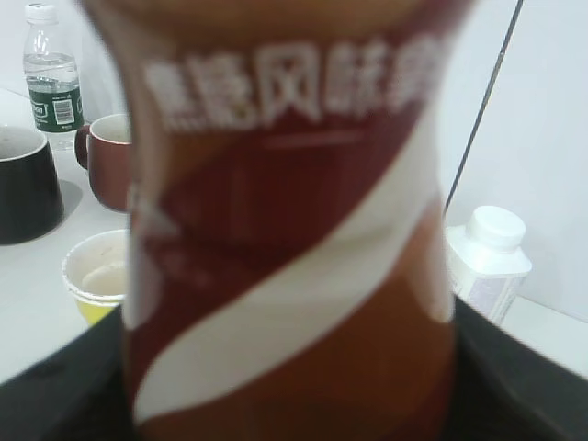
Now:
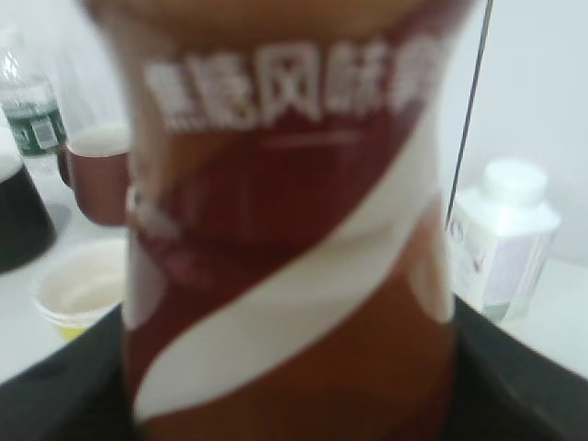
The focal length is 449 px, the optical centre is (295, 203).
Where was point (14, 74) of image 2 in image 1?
[42, 50]
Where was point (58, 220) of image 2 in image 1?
[68, 197]
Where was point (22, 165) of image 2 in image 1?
[47, 143]
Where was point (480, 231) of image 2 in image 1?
[461, 265]
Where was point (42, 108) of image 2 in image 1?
[64, 86]
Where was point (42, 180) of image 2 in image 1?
[57, 156]
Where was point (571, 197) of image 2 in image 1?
[544, 244]
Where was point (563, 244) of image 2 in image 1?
[530, 285]
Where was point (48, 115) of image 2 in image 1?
[68, 93]
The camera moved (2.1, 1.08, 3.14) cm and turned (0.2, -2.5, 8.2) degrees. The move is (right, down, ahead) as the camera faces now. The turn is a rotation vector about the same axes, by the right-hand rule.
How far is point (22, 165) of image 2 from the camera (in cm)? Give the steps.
In image 1: (47, 143)
Lens distortion: small
Without the rotation = (47, 143) rotated by (-0.2, 2.5, -8.2) degrees = (66, 180)
Disparity in x = 66 - 22 = 44 px
Pixels from centre = 66 - 295 = -229 px
Depth = (focal length × move right - pixels from centre × move ahead) / disparity = (449 × 2.1 - (-229) × 3.14) / 44 = (942.9 - (-719.06)) / 44 = 1661.96 / 44 = 37.8 cm
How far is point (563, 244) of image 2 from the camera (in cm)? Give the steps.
In image 1: (530, 285)
Lens distortion: small
Without the rotation = (530, 285) rotated by (-0.2, 2.5, -8.2) degrees = (565, 252)
Disparity in y = 252 - 244 = 8 px, too small to triangulate
Estimated depth ≈ 40.4 cm
